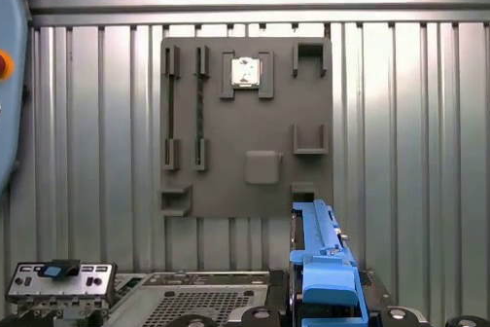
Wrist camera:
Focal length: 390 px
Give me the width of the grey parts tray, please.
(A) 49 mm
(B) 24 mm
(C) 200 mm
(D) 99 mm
(C) 200 mm
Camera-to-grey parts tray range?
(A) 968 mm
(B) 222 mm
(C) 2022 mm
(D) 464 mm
(D) 464 mm
